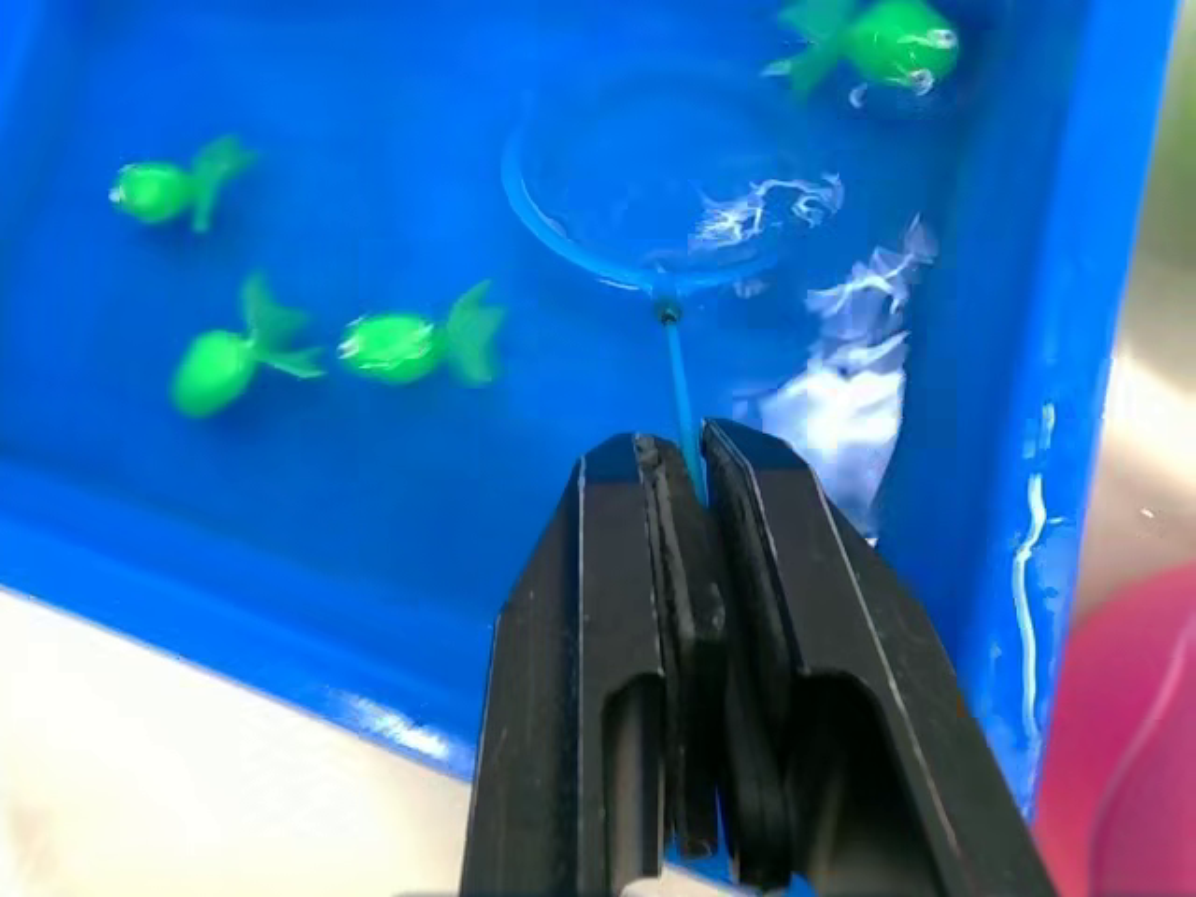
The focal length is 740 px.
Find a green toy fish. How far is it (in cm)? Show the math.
Location: (387, 346)
Edges: (356, 370), (498, 329)
Span in pixels = √((498 − 356)² + (370 − 329)²) = 148 px
True span ≈ 3.0 cm
Distance = focal length × true span ÷ span in pixels = 740 × 3.0 ÷ 148 = 15.0 cm
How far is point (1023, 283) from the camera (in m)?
0.10
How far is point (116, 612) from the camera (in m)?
0.11
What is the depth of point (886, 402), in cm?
14.3
